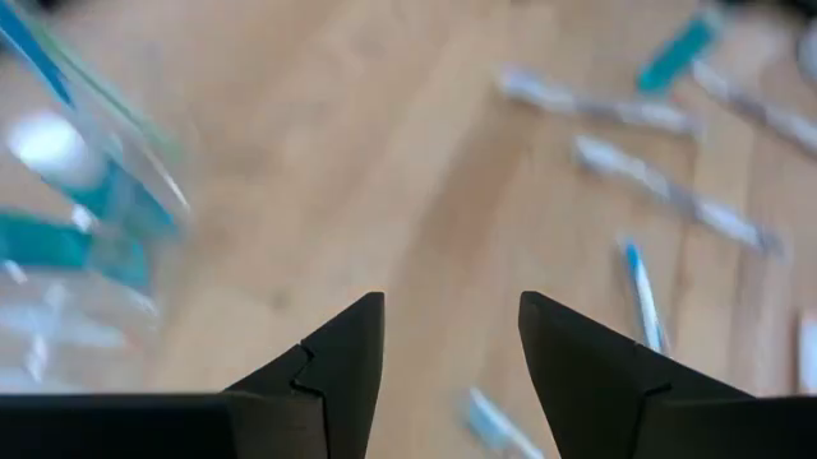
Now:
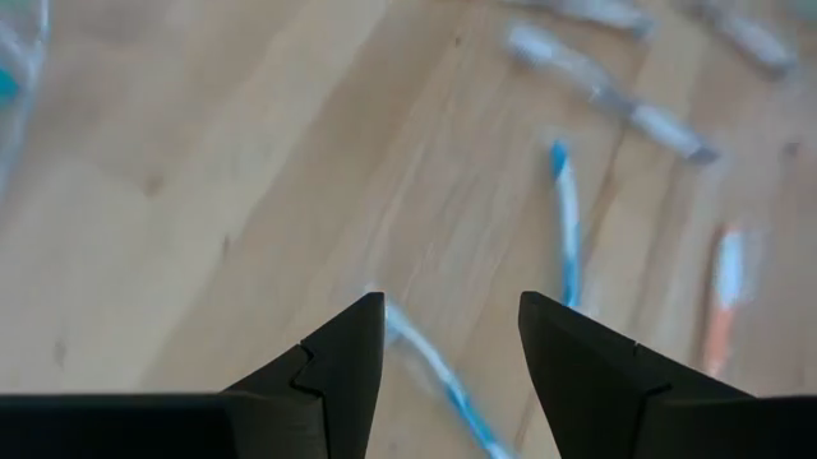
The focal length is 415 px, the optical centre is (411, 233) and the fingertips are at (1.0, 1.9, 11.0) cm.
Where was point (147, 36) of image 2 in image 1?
[272, 169]
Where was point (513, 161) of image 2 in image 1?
[590, 264]
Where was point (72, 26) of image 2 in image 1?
[215, 168]
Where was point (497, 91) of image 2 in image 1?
[567, 196]
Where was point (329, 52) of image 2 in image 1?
[420, 173]
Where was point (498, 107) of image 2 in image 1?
[570, 214]
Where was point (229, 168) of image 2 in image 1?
[341, 282]
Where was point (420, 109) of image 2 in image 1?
[502, 219]
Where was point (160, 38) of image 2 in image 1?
[282, 170]
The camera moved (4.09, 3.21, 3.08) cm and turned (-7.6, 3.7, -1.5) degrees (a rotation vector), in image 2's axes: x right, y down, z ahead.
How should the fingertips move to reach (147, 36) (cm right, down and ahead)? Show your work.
Match in image 1: (272, 169)
Lens distortion: small
Corrected for the turn = (272, 169) rotated by (7.6, -3.7, 1.5) degrees = (239, 105)
Disparity in x = 239 − 147 = 92 px
Pixels from centre = 239 − 411 = -172 px
Depth = (focal length × move right − pixels from centre × move ahead) ÷ disparity = (415 × 4.09 − (-172) × 3.08) ÷ 92 = (1697.35 − (-529.76)) ÷ 92 = 2227.11 ÷ 92 = 24.2 cm
Right of the camera ≈ -15.6 cm
Down from the camera ≈ -11.7 cm
Offset = (right, down, depth) − fingertips = (-15.6, -11.7, 24.2) − (1.0, 1.9, 11.0) = (-16.6, -13.6, 13.2) cm
Would the fingertips close on that exact spot? no
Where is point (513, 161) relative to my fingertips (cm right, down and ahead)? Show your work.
Match in image 1: (590, 264)
Lens distortion: small
Corrected for the turn = (590, 264) rotated by (7.6, -3.7, 1.5) degrees = (559, 213)
Disparity in y = 213 − 161 = 52 px
Pixels from centre = 213 − 233 = -20 px
Depth = (focal length × move down − pixels from centre × move ahead) ÷ disparity = (415 × 3.21 − (-20) × 3.08) ÷ 52 = (1332.15 − (-61.6)) ÷ 52 = 1393.75 ÷ 52 = 26.8 cm
Right of the camera = (x − centre x) × depth ÷ focal length = (513 − 411) × 26.8 ÷ 415 = 6.6 cm
Down from the camera = (y − centre y) × depth ÷ focal length = (161 − 233) × 26.8 ÷ 415 = -4.6 cm
Offset = (right, down, depth) − fingertips = (6.6, -4.6, 26.8) − (1.0, 1.9, 11.0) = (5.6, -6.5, 15.8) cm
Would the fingertips close on that exact spot? no
